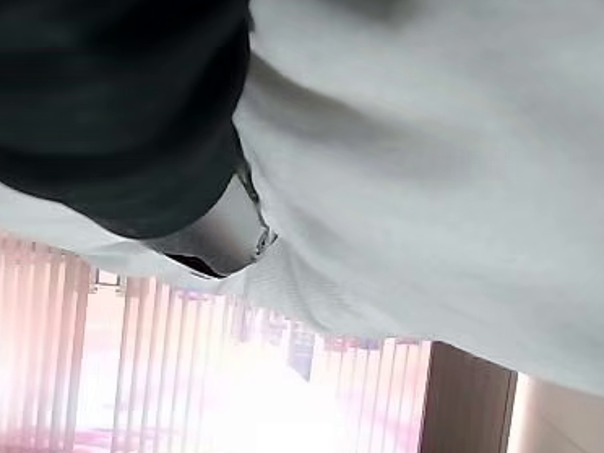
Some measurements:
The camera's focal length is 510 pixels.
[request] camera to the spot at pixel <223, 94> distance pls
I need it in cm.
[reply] The depth is 8.9 cm.
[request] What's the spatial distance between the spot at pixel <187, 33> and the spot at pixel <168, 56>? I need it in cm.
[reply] It comes to 0.4 cm.
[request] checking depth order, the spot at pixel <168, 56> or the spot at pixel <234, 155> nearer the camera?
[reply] It looks like the spot at pixel <168, 56> is nearer.
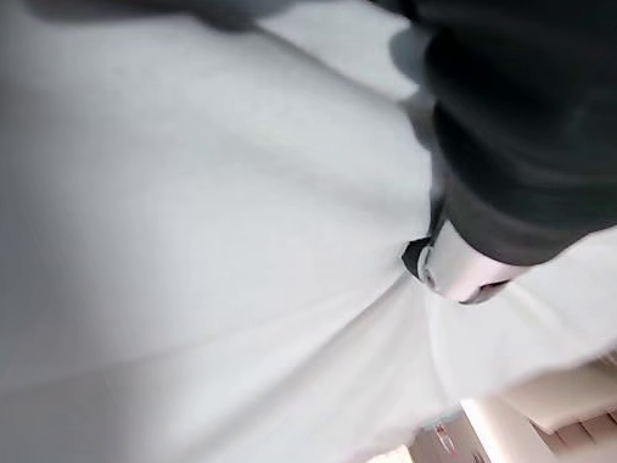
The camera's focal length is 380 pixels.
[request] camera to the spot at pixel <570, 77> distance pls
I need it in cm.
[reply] The depth is 7.0 cm.
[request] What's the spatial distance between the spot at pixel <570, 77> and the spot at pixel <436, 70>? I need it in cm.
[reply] It comes to 3.0 cm.
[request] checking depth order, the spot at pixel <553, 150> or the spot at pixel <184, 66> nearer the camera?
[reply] It looks like the spot at pixel <553, 150> is nearer.
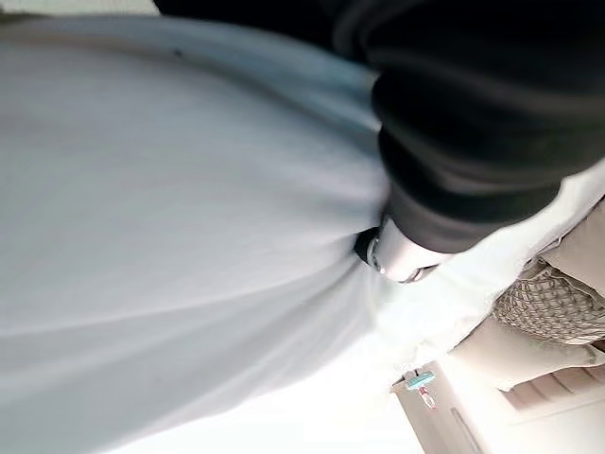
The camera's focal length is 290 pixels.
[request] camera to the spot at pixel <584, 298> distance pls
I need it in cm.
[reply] The depth is 73.1 cm.
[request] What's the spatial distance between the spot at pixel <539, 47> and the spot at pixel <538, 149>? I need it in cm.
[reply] It comes to 4.1 cm.
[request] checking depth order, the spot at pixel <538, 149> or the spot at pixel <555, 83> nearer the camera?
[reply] It looks like the spot at pixel <555, 83> is nearer.
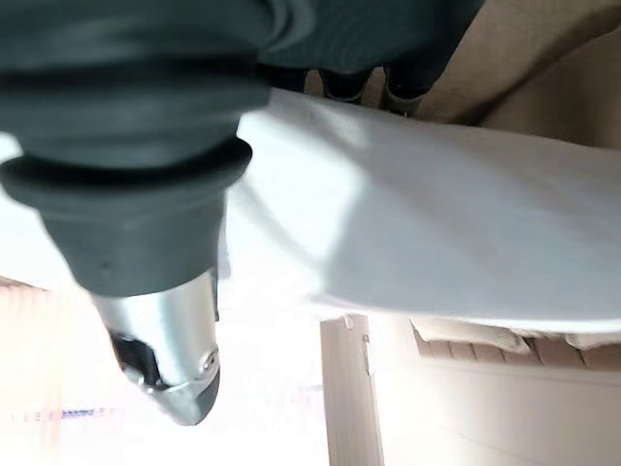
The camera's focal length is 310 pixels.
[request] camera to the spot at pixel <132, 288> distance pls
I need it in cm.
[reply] The depth is 15.4 cm.
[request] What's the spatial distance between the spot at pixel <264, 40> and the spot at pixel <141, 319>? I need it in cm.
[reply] It comes to 14.7 cm.
